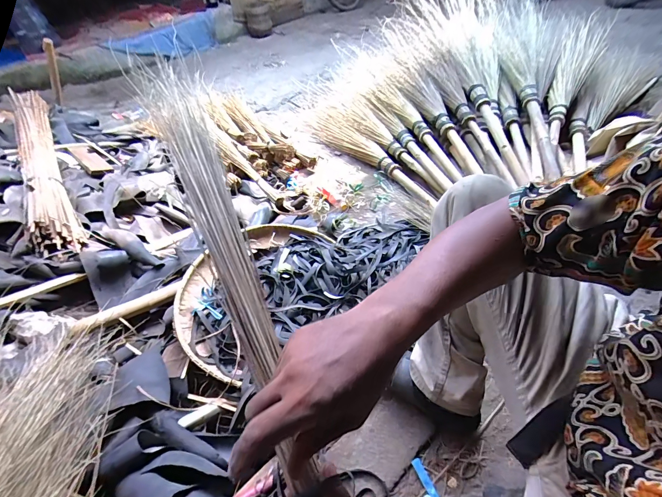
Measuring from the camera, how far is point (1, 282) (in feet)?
2.744

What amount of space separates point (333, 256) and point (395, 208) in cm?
38.8

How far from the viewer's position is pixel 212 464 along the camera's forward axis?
610 mm

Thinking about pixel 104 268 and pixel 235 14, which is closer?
pixel 104 268

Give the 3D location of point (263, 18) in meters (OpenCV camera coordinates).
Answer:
(-0.475, -1.620, 2.191)

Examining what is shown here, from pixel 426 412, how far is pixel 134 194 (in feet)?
3.826

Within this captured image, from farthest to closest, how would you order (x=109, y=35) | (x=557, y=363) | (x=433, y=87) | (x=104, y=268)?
(x=109, y=35) > (x=433, y=87) > (x=104, y=268) > (x=557, y=363)

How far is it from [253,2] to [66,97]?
4.405 feet

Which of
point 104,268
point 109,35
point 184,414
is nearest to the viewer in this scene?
point 184,414

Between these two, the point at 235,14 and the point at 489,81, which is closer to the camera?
the point at 489,81

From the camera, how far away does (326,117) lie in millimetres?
1597

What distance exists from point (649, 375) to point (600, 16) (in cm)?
216.1

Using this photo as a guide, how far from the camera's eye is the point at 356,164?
1.456 meters

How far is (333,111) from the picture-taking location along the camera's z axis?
155.9 centimetres

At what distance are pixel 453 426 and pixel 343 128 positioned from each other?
130.0 cm

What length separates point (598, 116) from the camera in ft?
4.320

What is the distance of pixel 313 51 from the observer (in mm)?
2210

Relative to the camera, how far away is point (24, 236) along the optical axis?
91.5 cm

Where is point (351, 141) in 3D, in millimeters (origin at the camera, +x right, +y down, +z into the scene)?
(98, -504, 1468)

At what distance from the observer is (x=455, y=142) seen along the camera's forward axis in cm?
124.0

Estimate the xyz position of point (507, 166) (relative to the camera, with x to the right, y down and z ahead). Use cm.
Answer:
(63.3, -29.3, 110.9)

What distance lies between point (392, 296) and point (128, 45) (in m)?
2.690

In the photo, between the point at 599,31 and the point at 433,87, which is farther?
the point at 599,31
